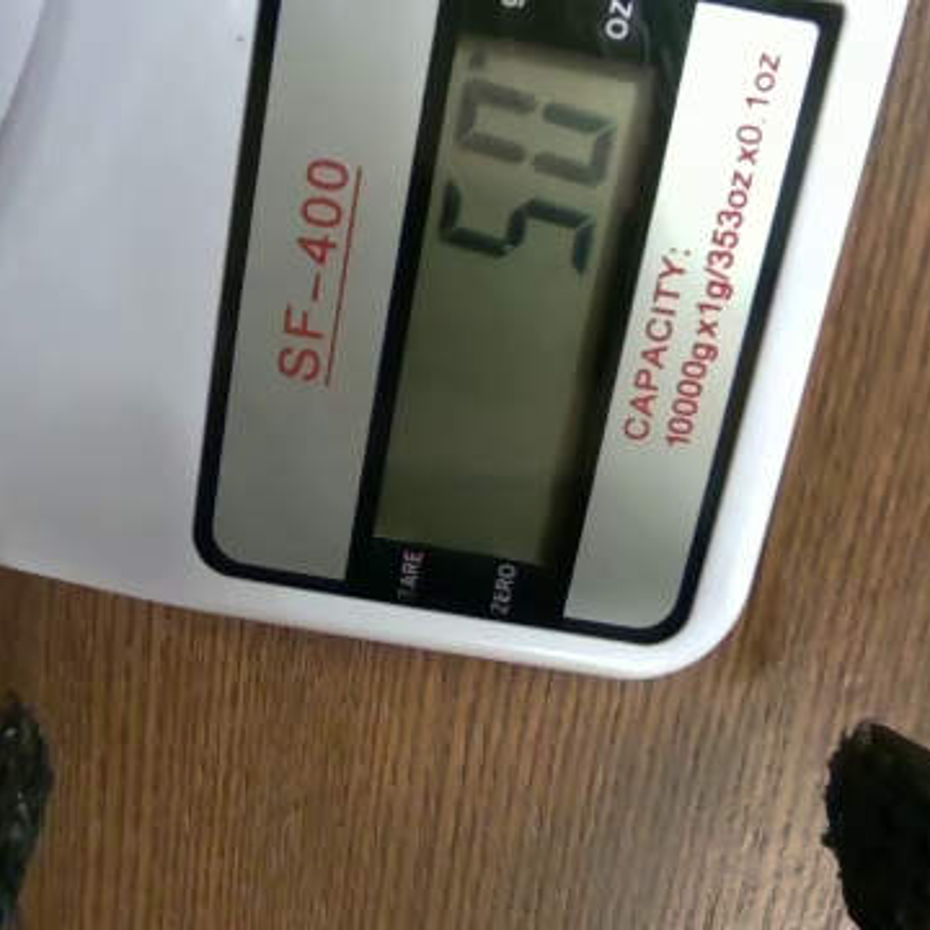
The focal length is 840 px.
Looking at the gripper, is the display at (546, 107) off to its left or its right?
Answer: Confirmed: right.
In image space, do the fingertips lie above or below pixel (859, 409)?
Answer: The fingertips appear below pixel (859, 409) in the photo.
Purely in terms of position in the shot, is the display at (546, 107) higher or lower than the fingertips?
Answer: In the shot, the display at (546, 107) appears higher than the fingertips.
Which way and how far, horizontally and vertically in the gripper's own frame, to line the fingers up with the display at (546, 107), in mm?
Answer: The gripper should go 10 millimetres to the right and 68 millimetres up.
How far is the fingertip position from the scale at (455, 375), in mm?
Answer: Distance is 44 millimetres.
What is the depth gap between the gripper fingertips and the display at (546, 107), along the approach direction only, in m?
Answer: About 0.020 metres along the axis.
